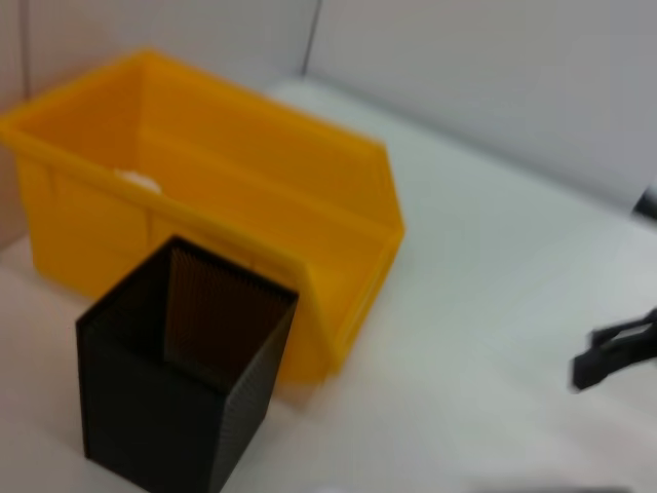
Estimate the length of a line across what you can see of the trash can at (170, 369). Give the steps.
True size ≈ 12.9 cm
Edge pixels: (120, 475), (223, 259)
Apparent size = sqrt((223 - 120)^2 + (475 - 259)^2) = 239 px
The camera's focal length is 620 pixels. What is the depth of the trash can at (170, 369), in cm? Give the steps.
Distance from the camera = focal length * true size / apparent size = 620 * 12.9 / 239 = 33.5 cm
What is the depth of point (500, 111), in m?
0.698
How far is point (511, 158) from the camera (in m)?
0.719
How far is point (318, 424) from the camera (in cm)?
38.6
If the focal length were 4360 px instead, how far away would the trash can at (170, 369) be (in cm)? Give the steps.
Distance from the camera = focal length * true size / apparent size = 4360 * 12.9 / 239 = 235.3 cm
